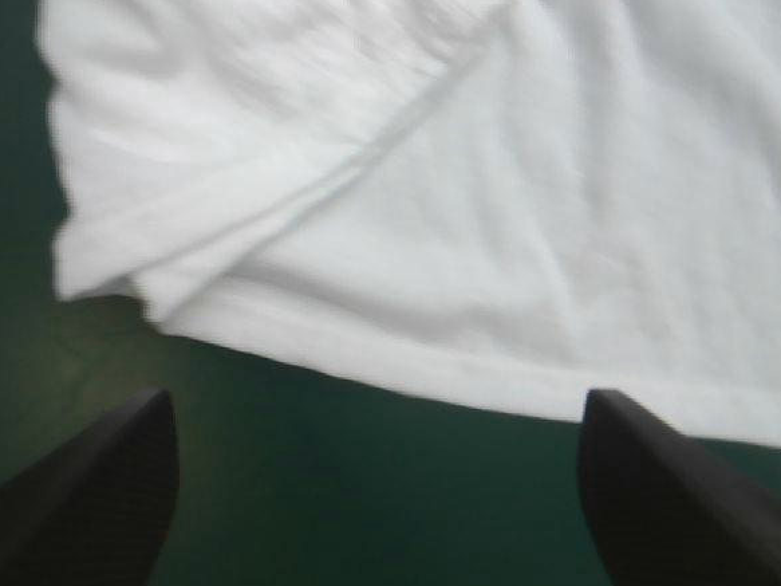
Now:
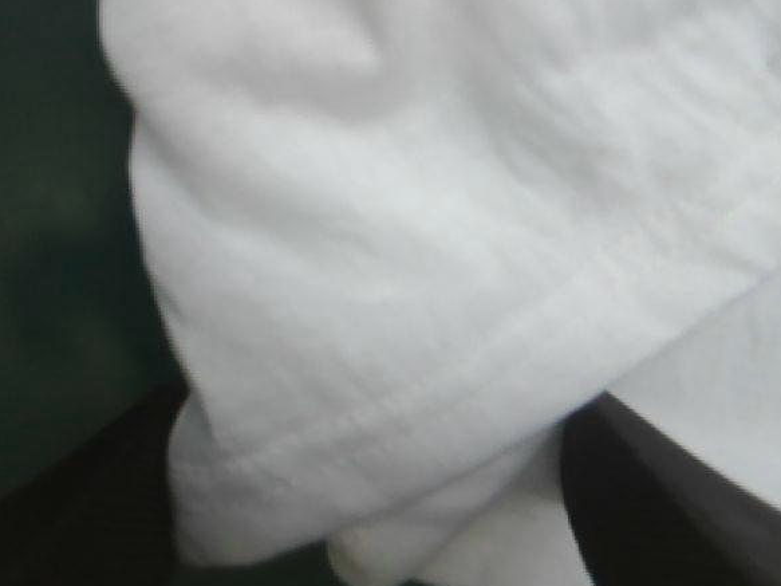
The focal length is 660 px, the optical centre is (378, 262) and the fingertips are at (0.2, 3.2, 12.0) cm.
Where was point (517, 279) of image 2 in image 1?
[240, 150]
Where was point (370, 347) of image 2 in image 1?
[159, 177]
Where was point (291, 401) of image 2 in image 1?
[117, 199]
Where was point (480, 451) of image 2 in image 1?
[213, 225]
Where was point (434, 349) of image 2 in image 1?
[192, 177]
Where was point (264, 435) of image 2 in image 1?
[103, 216]
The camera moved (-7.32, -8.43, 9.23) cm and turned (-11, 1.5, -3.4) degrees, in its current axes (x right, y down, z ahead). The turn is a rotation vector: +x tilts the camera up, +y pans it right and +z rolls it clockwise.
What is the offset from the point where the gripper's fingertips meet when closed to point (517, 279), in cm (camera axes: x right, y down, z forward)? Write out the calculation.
Same point in image 1: (240, 150)
Lens distortion: small
Without the rotation = (240, 150) rotated by (11, -1.5, 3.4) degrees = (225, 3)
Parallax in x = 225 - 517 = -292 px
Pixels from centre = 225 - 378 = -153 px
Depth = (focal length * move right - pixels from centre * move ahead) / parallax = (660 * (-7.32) - (-153) * 9.23) / (-292) = (-4831.2 - (-1412.19)) / (-292) = -3419.01 / (-292) = 11.7 cm
Right of the camera = (x - centre x) * depth / focal length = (517 - 378) * 11.7 / 660 = 2.5 cm
Down from the camera = (y - centre y) * depth / focal length = (279 - 262) * 11.7 / 660 = 0.3 cm
From the fingertips = (right, down, depth) - fingertips = (2.5, 0.3, 11.7) - (0.2, 3.2, 12.0) = (2.3, -2.9, -0.3) cm
Between the fingers? no
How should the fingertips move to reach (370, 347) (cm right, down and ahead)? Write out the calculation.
Same point in image 1: (159, 177)
Lens distortion: small
Without the rotation = (159, 177) rotated by (11, -1.5, 3.4) degrees = (138, 27)
Parallax in y = 27 - 347 = -320 px
Pixels from centre = 27 - 262 = -235 px
Depth = (focal length * move down - pixels from centre * move ahead) / parallax = (660 * (-8.43) - (-235) * 9.23) / (-320) = (-5563.8 - (-2169.05)) / (-320) = -3394.75 / (-320) = 10.6 cm
Right of the camera = (x - centre x) * depth / focal length = (370 - 378) * 10.6 / 660 = -0.1 cm
Down from the camera = (y - centre y) * depth / focal length = (347 - 262) * 10.6 / 660 = 1.4 cm
From the fingertips = (right, down, depth) - fingertips = (-0.1, 1.4, 10.6) - (0.2, 3.2, 12.0) = (-0.3, -1.8, -1.4) cm
Between the fingers? no
